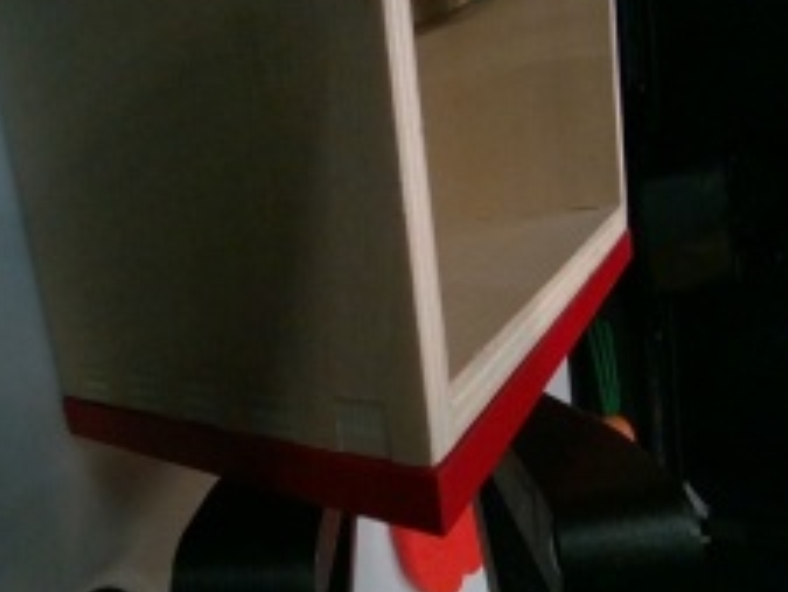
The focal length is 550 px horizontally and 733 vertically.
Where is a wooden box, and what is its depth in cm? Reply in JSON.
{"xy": [285, 236], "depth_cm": 6.9}
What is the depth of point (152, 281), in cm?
8.4
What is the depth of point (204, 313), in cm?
7.9
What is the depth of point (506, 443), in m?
0.08
